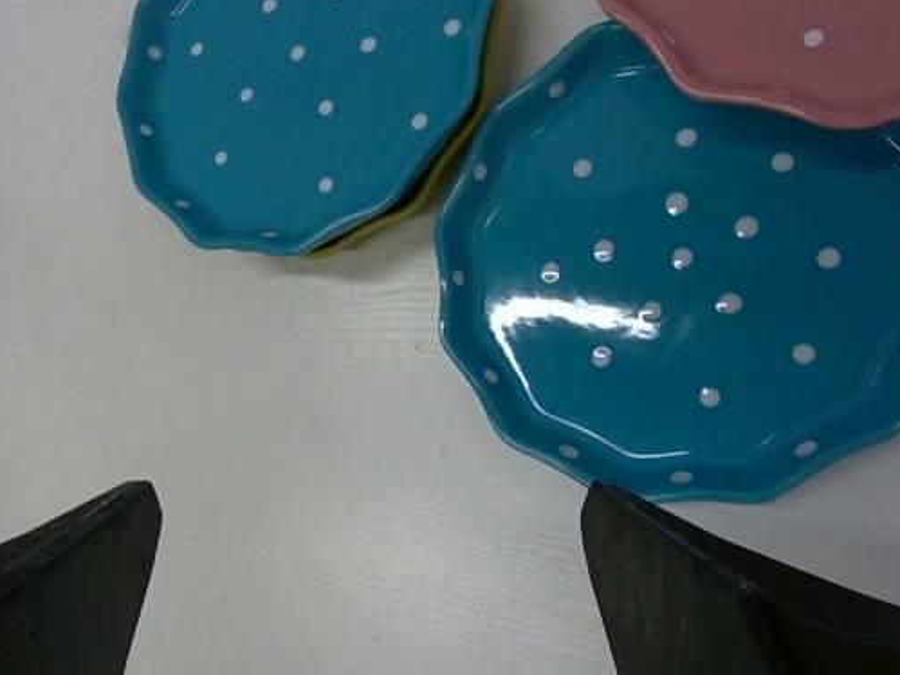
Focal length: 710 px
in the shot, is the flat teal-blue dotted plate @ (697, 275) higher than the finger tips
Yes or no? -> yes
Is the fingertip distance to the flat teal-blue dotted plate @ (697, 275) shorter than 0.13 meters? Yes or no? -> no
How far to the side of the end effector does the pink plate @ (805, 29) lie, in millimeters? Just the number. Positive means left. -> -150
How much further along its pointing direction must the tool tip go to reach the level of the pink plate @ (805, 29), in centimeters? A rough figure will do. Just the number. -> 17
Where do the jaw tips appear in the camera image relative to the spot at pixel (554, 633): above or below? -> above
